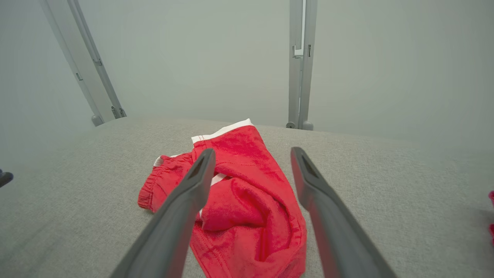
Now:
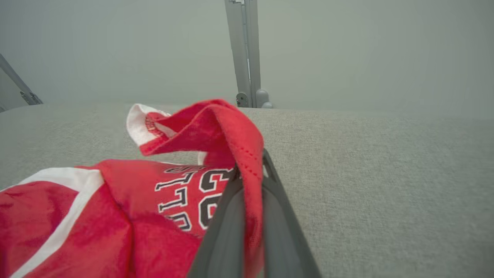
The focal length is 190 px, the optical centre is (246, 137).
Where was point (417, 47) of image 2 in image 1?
[444, 96]
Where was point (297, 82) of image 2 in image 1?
[339, 117]
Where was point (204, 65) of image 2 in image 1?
[264, 99]
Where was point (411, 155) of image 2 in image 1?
[429, 164]
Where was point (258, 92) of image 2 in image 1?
[305, 122]
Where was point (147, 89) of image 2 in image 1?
[214, 114]
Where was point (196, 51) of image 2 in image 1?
[260, 89]
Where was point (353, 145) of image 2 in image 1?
[387, 156]
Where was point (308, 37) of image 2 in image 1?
[351, 84]
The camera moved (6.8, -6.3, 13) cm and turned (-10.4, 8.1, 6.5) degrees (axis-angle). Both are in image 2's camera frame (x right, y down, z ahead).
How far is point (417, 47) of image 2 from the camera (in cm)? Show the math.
In image 1: (444, 96)
Lens distortion: too large to triangulate
Depth by eye ≈ 42.7 cm
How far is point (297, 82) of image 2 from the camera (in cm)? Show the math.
In image 1: (339, 117)
Lens distortion: small
Corrected for the turn = (339, 117) rotated by (10.4, -8.1, -6.5) degrees = (306, 74)
Shift in x = 306 - 297 = 9 px, too small to triangulate
Depth by eye ≈ 54.7 cm
